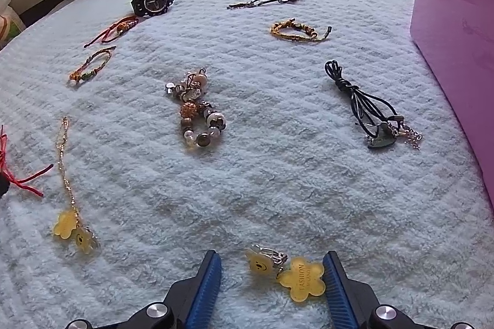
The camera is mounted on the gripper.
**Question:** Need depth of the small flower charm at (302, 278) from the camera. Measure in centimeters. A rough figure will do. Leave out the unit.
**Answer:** 11

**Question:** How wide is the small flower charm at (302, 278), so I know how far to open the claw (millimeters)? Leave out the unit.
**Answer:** 18

